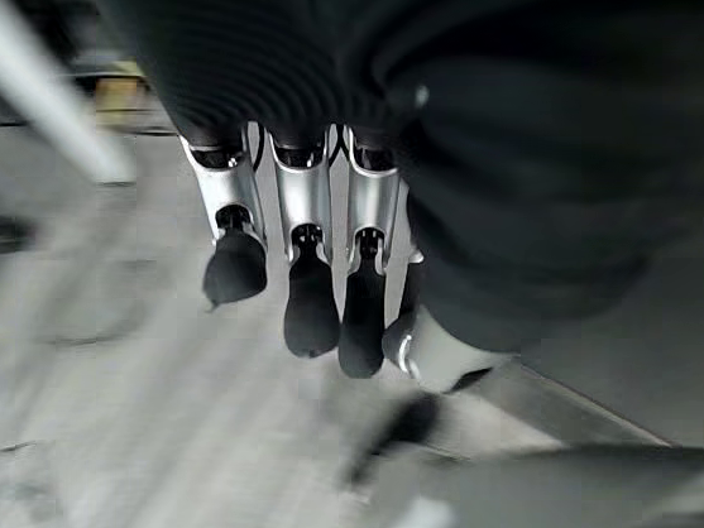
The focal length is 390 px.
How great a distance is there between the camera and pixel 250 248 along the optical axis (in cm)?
12.3

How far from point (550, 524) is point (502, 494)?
1.7cm

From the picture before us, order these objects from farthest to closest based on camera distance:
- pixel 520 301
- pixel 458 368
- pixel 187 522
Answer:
pixel 187 522, pixel 458 368, pixel 520 301

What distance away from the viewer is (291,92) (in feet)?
0.226

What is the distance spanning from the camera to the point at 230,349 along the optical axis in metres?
0.582

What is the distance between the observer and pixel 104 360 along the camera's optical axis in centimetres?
57.8

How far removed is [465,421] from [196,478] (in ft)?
1.261

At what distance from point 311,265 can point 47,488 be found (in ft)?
2.068

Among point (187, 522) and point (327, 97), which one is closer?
point (327, 97)

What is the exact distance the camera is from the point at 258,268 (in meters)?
0.123

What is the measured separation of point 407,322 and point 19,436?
0.688 meters

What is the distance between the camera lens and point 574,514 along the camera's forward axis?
0.280 feet

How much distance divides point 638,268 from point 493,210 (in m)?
0.027

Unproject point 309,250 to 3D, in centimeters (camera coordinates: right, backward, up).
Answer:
(-1.6, -14.8, 0.5)

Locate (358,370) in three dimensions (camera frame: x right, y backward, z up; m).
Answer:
(0.002, -0.139, -0.038)

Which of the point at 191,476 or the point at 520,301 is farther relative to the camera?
the point at 191,476

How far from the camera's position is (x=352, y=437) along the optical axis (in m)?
0.540

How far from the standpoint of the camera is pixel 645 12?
3.9 centimetres

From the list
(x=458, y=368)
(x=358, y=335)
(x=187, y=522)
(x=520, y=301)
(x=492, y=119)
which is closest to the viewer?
(x=492, y=119)

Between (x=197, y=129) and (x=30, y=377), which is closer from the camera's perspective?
(x=197, y=129)

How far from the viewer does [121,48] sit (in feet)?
2.304

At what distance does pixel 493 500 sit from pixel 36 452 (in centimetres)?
67.3

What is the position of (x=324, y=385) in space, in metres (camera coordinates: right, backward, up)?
(-0.041, -0.564, -0.179)
